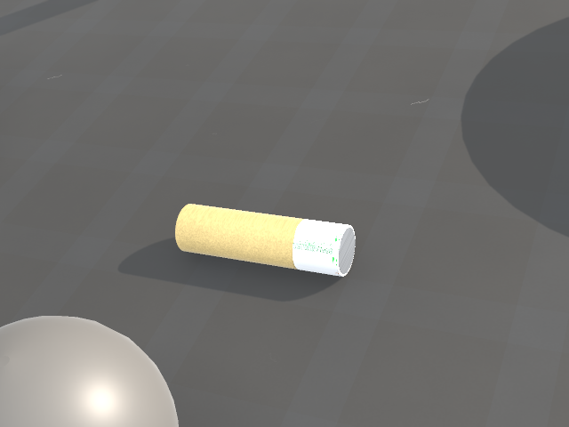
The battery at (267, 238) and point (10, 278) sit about 10.8 centimetres from each other.
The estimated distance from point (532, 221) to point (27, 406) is 18.9 centimetres.
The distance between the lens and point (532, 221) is 29.8 centimetres.
